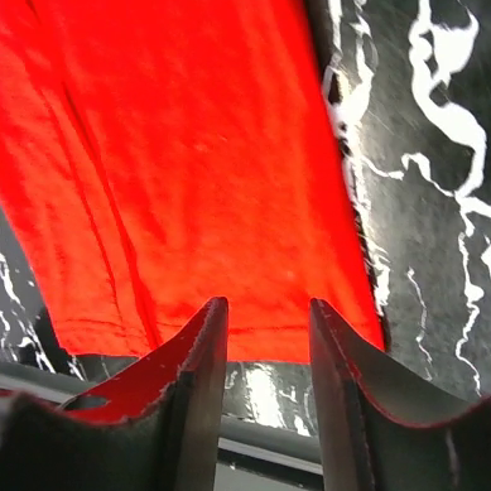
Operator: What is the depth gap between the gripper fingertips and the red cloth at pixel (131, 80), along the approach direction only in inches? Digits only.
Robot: 5.5
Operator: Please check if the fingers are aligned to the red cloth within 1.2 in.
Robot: Nope
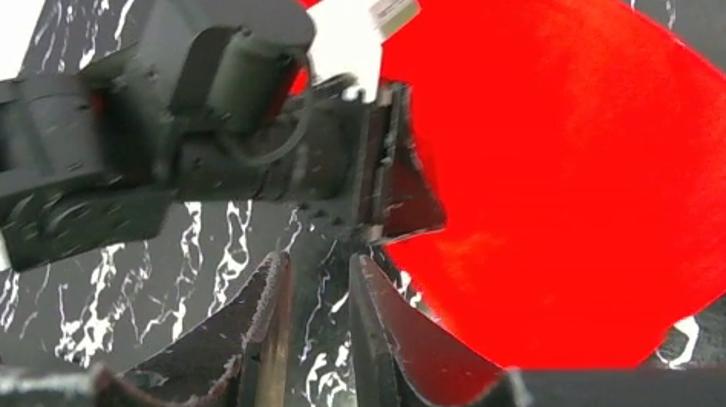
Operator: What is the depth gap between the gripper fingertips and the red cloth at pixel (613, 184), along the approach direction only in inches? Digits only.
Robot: 6.9
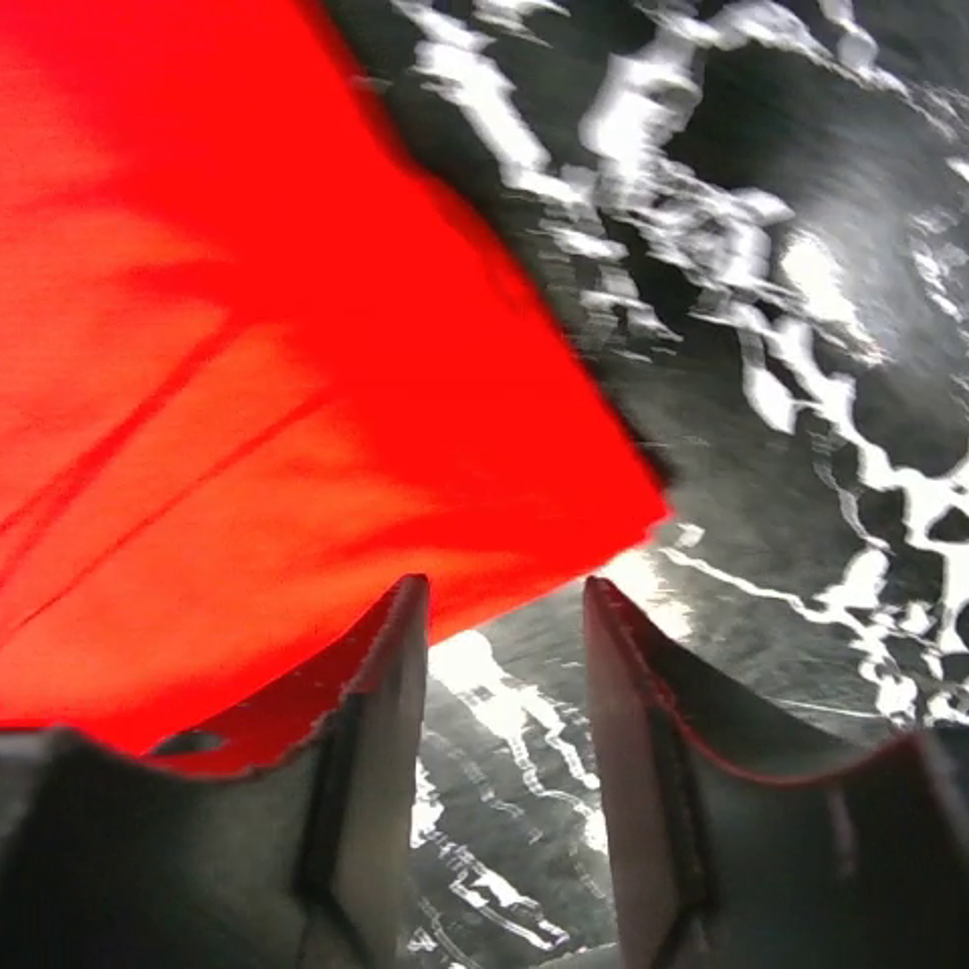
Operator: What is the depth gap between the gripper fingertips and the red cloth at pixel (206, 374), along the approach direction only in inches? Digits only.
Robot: 3.1
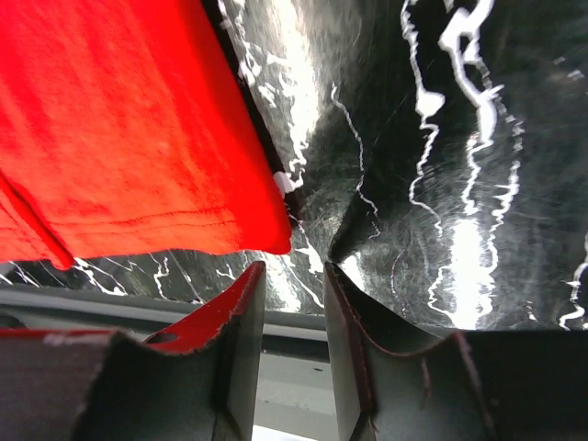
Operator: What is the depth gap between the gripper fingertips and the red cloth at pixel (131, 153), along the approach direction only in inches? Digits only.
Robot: 1.2
